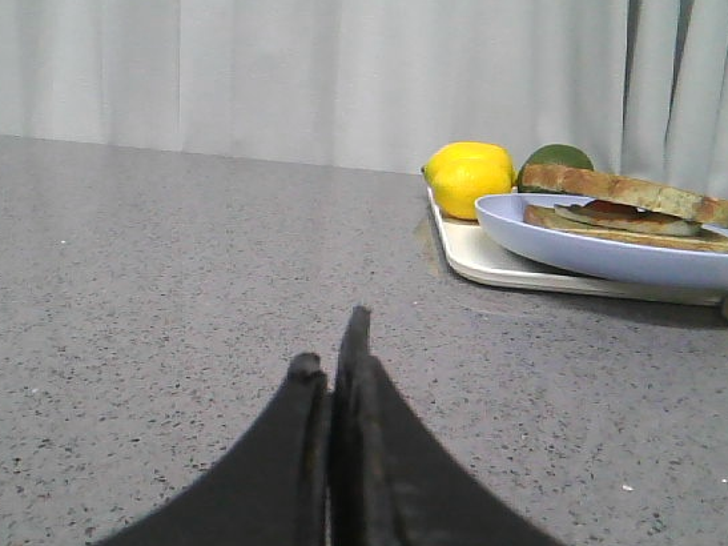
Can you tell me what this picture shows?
A speckled gray surface with a sandwich on a pale blue plate, a yellow lemon-like fruit and a dark green item at the right, a white curtain behind, and dark gripper fingers in the foreground.

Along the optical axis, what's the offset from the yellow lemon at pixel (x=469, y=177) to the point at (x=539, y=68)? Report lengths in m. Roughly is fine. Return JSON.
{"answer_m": 0.17}

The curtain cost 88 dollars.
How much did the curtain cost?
The curtain cost 88 dollars.

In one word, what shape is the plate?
Round

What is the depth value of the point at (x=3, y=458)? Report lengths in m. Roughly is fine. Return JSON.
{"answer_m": 0.25}

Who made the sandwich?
I can't tell from the photo who made it.

